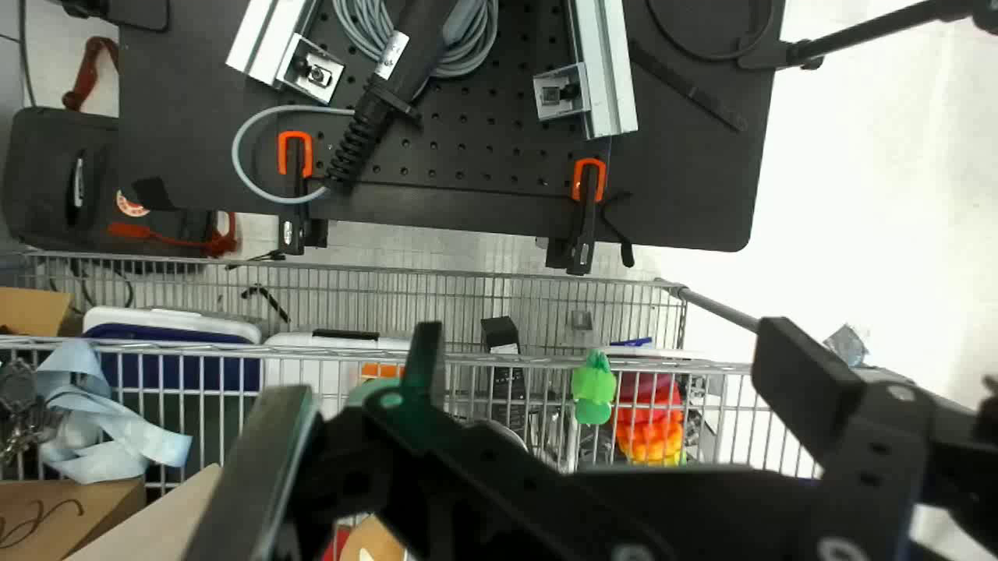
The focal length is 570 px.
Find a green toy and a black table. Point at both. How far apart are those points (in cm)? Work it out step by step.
Green toy: pixel (592, 389), depth ≈ 58.9 cm
Black table: pixel (468, 157), depth ≈ 54.1 cm
Gap in the image plane ≈ 26.2 cm
Depth gap = 58.9 − 54.1 = 4.8 cm
Total distance = √(gap in the image plane² + depth gap²) = √(26.2² + 4.8²) = 26.6 cm
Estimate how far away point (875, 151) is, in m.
1.333
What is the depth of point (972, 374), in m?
1.444
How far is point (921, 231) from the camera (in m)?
1.370
